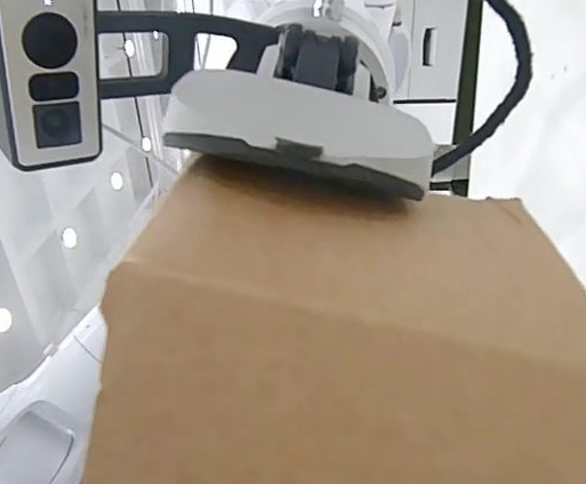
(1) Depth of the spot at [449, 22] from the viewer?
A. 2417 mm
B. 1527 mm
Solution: B
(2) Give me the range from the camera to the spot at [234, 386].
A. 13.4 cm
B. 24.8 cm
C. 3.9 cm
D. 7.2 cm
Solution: D
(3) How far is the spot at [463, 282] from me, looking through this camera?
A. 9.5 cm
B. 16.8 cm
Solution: A
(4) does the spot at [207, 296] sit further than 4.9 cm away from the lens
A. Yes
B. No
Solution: A
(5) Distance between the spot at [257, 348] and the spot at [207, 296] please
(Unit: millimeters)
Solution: 11 mm
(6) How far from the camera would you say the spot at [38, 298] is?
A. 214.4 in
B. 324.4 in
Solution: A
